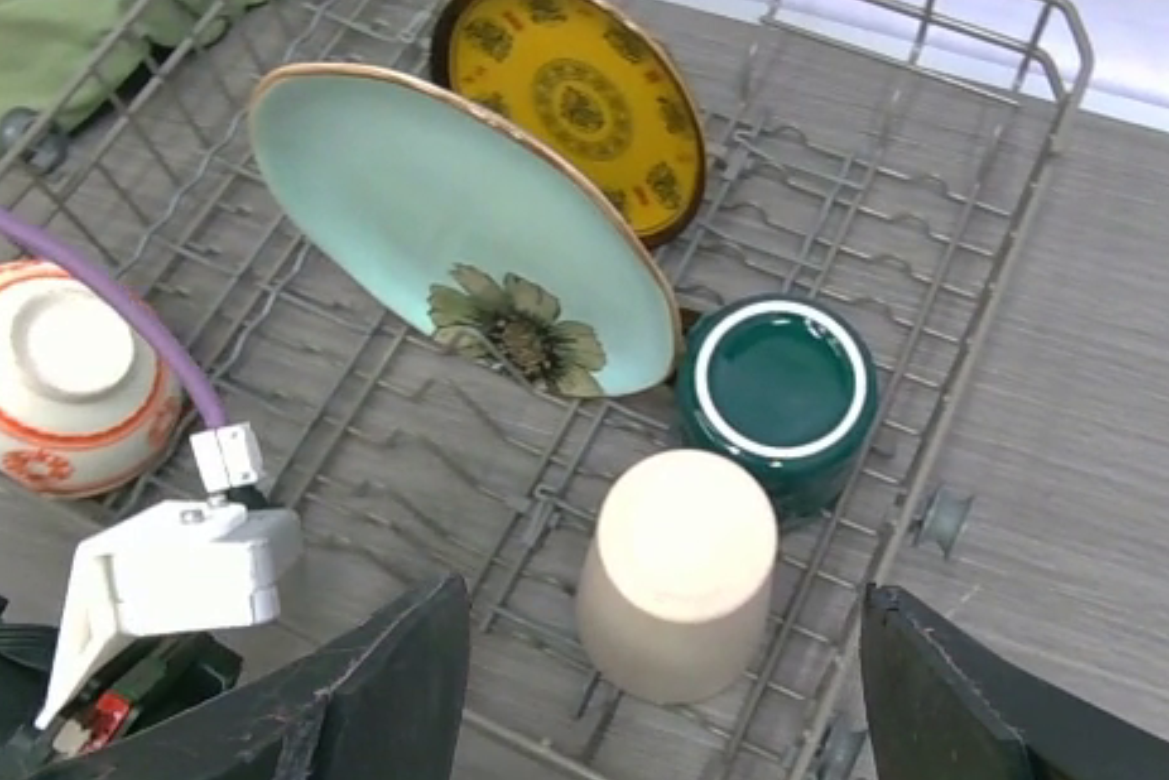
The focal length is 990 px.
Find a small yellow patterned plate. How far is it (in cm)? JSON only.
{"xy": [531, 46], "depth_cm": 46.4}
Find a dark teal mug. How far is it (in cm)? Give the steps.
Pixel: (778, 374)
Endpoints: (693, 325), (858, 455)
Size in the image = √((858 − 693)² + (455 − 325)²) = 210 px
Actual size ≈ 8.6 cm
Distance from the camera = focal length × actual size / size in the image = 990 × 8.6 / 210 = 40.5 cm
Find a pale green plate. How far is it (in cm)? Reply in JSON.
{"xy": [430, 198], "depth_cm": 41.6}
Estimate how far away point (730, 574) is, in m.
0.328
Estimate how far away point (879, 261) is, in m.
0.530
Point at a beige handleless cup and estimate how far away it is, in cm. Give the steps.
Pixel: (670, 602)
Endpoints: (590, 553), (768, 600)
Size in the image = √((768 − 590)² + (600 − 553)²) = 184 px
Actual size ≈ 6.3 cm
Distance from the camera = focal length × actual size / size in the image = 990 × 6.3 / 184 = 33.9 cm
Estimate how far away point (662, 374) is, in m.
0.438
